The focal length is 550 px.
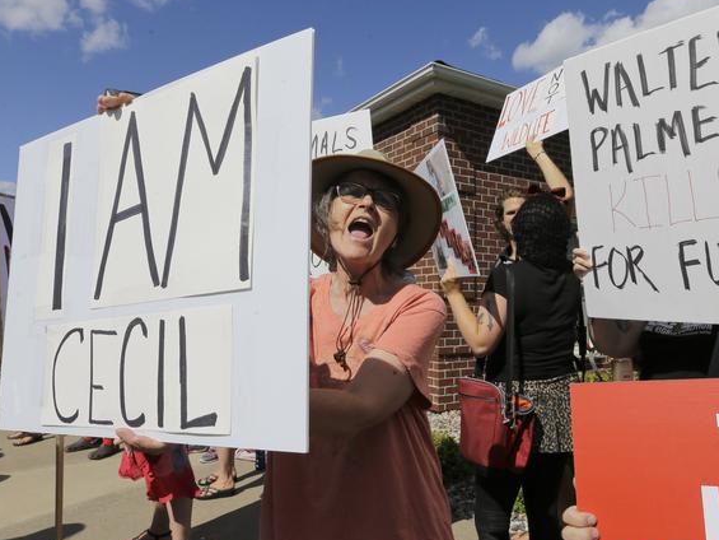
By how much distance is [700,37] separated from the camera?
1.26 metres

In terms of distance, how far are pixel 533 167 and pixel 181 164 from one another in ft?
19.8

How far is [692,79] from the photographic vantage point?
1294 mm

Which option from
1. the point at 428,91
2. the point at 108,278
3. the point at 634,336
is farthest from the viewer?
the point at 428,91

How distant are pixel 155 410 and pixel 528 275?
1590mm

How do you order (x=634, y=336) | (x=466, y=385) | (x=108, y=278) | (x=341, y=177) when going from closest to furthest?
(x=108, y=278), (x=341, y=177), (x=634, y=336), (x=466, y=385)

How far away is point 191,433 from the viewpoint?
3.57ft

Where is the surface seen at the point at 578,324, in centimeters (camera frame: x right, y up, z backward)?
(94, -23, -238)

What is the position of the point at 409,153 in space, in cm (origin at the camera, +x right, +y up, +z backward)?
(56, 131, -615)

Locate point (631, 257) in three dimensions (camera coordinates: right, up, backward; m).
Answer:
(0.69, 0.03, -1.40)

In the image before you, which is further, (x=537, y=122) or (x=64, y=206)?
(x=537, y=122)

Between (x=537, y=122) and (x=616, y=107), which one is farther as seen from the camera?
(x=537, y=122)

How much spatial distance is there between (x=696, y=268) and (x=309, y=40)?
1025 millimetres

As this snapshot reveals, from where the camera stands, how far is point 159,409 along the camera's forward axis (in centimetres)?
114

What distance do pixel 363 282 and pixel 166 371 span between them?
59cm

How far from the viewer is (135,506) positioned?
425cm

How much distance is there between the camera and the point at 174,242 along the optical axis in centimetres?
117

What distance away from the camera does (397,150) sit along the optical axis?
6.37 meters

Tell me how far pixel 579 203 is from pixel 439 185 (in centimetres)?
102

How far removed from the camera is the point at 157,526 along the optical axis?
3540mm

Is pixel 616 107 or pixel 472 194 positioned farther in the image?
pixel 472 194

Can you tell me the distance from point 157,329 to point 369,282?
1.92 feet

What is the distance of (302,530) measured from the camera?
135 centimetres
